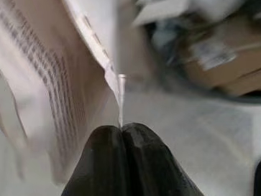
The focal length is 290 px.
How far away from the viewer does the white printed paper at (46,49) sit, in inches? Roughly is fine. 5 in
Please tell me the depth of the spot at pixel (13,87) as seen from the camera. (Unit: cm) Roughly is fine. 11 cm
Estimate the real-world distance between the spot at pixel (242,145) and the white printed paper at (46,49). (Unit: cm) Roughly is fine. 60 cm
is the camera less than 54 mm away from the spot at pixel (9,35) no
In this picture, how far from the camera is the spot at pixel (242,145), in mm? 638 mm
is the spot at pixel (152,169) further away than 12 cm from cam no
